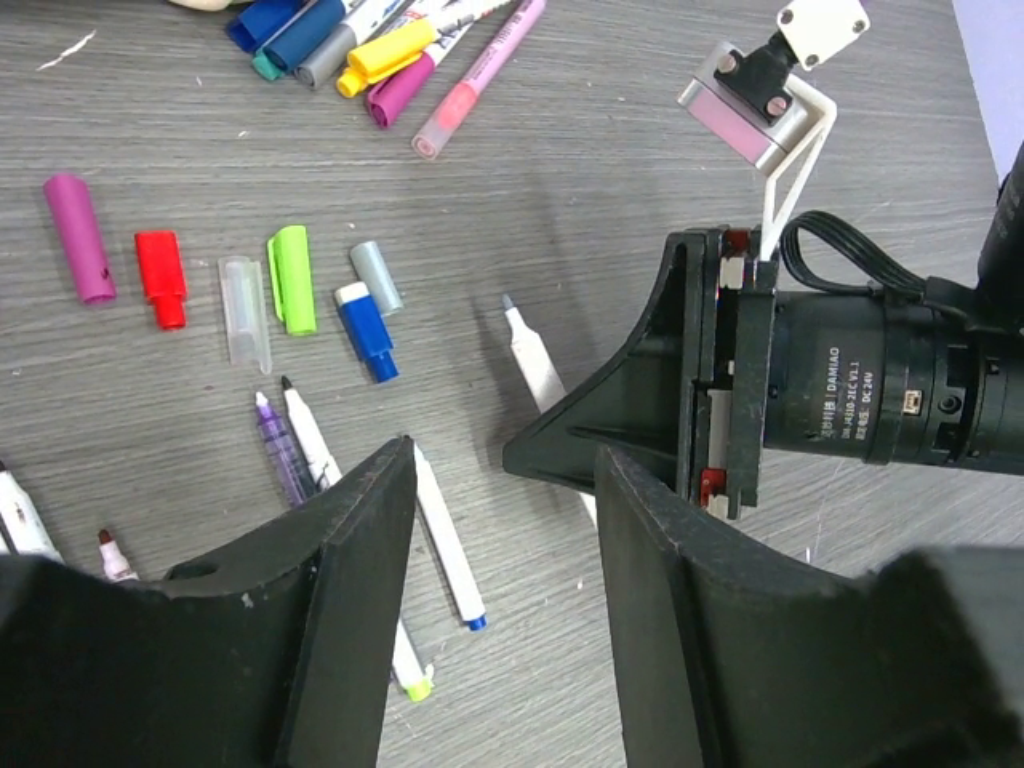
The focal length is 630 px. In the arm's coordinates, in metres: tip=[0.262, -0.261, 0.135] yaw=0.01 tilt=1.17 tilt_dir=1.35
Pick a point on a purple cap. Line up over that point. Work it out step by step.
Purple cap: at (66, 191)
Spot straight below the gripper: (365, 488)
Gap right in the image ~ -0.112 m
Gap up in the image ~ 0.091 m
Image right, in the arm's axes = (cos(yaw), sin(yaw)) = (cos(0.01), sin(0.01)) = (1.000, 0.010)
Image up, in the arm's axes = (-sin(yaw), cos(yaw)) = (-0.010, 1.000)
Move = gap right * image right + gap up * image up = -0.112 * (1.000, 0.010) + 0.091 * (-0.010, 1.000) = (-0.113, 0.090) m
New position = tip + move = (0.262, -0.261) + (-0.113, 0.090) = (0.149, -0.171) m
Distance to move = sqrt((-0.113)**2 + 0.090**2) = 0.144 m
Already lined up (within 0.02 m)? 0.144 >= 0.02, so no
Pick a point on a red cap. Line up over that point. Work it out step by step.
Red cap: at (157, 247)
Spot straight below the gripper: (365, 488)
Gap right in the image ~ -0.083 m
Gap up in the image ~ 0.078 m
Image right, in the arm's axes = (cos(yaw), sin(yaw)) = (cos(0.01), sin(0.01)) = (1.000, 0.010)
Image up, in the arm's axes = (-sin(yaw), cos(yaw)) = (-0.010, 1.000)
Move = gap right * image right + gap up * image up = -0.083 * (1.000, 0.010) + 0.078 * (-0.010, 1.000) = (-0.084, 0.077) m
New position = tip + move = (0.262, -0.261) + (-0.084, 0.077) = (0.178, -0.184) m
Distance to move = sqrt((-0.084)**2 + 0.077**2) = 0.114 m
Already lined up (within 0.02 m)? 0.114 >= 0.02, so no
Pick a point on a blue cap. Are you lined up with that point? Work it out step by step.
Blue cap: at (357, 308)
Spot straight below the gripper: (365, 488)
Gap right in the image ~ -0.012 m
Gap up in the image ~ 0.069 m
Image right, in the arm's axes = (cos(yaw), sin(yaw)) = (cos(0.01), sin(0.01)) = (1.000, 0.010)
Image up, in the arm's axes = (-sin(yaw), cos(yaw)) = (-0.010, 1.000)
Move = gap right * image right + gap up * image up = -0.012 * (1.000, 0.010) + 0.069 * (-0.010, 1.000) = (-0.013, 0.069) m
New position = tip + move = (0.262, -0.261) + (-0.013, 0.069) = (0.249, -0.192) m
Distance to move = sqrt((-0.013)**2 + 0.069**2) = 0.070 m
Lined up (within 0.02 m)? 0.070 >= 0.02, so no
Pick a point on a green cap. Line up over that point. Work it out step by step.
Green cap: at (290, 247)
Spot straight below the gripper: (365, 488)
Gap right in the image ~ -0.039 m
Gap up in the image ~ 0.088 m
Image right, in the arm's axes = (cos(yaw), sin(yaw)) = (cos(0.01), sin(0.01)) = (1.000, 0.010)
Image up, in the arm's axes = (-sin(yaw), cos(yaw)) = (-0.010, 1.000)
Move = gap right * image right + gap up * image up = -0.039 * (1.000, 0.010) + 0.088 * (-0.010, 1.000) = (-0.040, 0.088) m
New position = tip + move = (0.262, -0.261) + (-0.040, 0.088) = (0.222, -0.173) m
Distance to move = sqrt((-0.040)**2 + 0.088**2) = 0.097 m
Already lined up (within 0.02 m)? 0.097 >= 0.02, so no
